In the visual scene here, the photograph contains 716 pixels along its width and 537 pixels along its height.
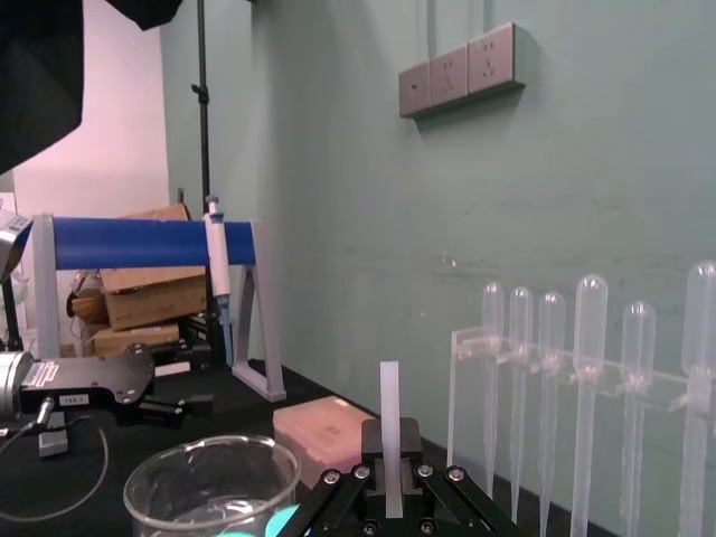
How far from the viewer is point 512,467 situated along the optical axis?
10.99 inches

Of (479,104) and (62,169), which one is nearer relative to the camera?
(479,104)

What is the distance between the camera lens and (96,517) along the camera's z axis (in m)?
0.389

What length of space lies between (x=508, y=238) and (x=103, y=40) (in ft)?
8.273

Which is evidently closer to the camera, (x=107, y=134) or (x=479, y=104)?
(x=479, y=104)

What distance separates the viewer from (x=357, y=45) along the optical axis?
3.353ft

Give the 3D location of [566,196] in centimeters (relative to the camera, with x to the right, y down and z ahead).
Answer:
(30.5, -11.9, 65.6)

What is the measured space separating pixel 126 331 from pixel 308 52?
48.32 inches

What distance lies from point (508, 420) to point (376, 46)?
2.670 feet

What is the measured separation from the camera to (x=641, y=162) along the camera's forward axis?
57.2 cm

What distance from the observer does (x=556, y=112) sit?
659 mm

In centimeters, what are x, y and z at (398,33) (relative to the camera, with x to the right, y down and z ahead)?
(7.6, -50.4, 90.9)

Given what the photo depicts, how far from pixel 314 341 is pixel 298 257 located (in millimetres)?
256

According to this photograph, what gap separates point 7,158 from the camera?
1037 millimetres

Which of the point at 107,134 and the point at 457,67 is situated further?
the point at 107,134

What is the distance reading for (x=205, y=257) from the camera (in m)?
0.636

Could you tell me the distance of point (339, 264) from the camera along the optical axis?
1153 millimetres

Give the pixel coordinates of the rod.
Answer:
(391, 408)
